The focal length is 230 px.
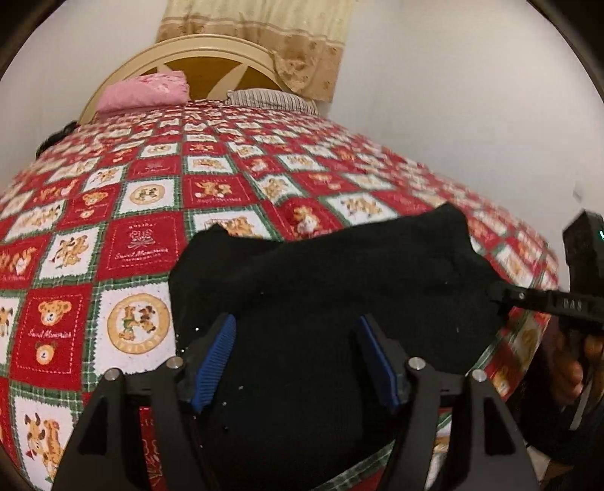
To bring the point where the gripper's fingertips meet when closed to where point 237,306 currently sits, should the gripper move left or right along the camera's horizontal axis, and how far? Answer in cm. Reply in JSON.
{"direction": "left", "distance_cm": 3.1}

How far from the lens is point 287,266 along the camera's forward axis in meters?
0.133

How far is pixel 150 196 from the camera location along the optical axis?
249 mm

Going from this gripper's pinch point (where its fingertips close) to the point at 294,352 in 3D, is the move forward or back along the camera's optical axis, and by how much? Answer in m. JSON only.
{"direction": "back", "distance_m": 0.024}

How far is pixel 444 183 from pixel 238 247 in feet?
2.401

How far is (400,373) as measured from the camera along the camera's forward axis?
6.7 cm

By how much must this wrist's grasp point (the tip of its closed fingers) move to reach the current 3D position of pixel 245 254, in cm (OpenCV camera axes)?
(-3.2, -3.7, 1.6)

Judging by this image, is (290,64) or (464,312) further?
(290,64)

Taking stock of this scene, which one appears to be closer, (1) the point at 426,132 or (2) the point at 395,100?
(1) the point at 426,132

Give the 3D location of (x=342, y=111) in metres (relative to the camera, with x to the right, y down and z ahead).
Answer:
(0.440, -1.353, 1.800)

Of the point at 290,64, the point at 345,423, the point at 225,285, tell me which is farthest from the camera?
the point at 290,64

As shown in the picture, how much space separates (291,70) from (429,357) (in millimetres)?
1955

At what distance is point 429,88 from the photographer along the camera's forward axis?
1175 millimetres

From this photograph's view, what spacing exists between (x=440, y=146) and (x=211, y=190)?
1.691 meters

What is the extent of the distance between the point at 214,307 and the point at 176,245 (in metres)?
0.112

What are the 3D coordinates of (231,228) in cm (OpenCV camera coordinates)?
(-6.6, -3.0, 23.5)

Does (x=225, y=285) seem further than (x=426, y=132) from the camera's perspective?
No

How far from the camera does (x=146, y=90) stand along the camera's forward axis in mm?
825

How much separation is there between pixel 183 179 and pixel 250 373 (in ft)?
0.968

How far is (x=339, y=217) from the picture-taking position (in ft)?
0.888

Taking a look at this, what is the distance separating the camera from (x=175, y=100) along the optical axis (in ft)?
3.077

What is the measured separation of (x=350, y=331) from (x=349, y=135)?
1006 millimetres

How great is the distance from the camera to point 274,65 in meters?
1.293

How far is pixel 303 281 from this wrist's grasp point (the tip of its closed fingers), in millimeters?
22

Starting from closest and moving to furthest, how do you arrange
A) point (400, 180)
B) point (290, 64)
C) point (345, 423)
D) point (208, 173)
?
point (345, 423), point (208, 173), point (400, 180), point (290, 64)

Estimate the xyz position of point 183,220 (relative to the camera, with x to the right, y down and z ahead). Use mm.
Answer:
(-121, -41, 229)

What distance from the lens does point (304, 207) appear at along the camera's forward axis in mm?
283
